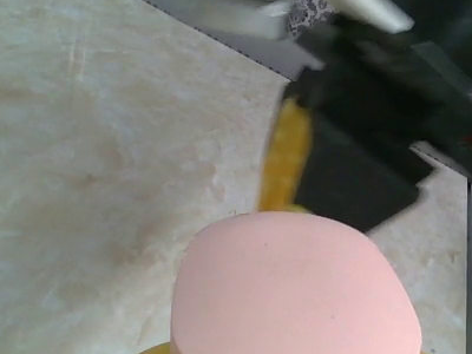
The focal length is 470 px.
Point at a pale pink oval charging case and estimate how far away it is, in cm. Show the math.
Position in the image: (293, 334)
Opposite edges: (172, 337), (421, 345)
Span in the image = √((421 − 172)² + (345 − 337)²) = 249 px
Actual span ≈ 3.6 cm
Depth = focal length × actual span / span in the image = 470 × 3.6 / 249 = 6.8 cm
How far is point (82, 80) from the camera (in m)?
0.491
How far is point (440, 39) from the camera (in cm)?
16.8
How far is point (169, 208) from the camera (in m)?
0.402
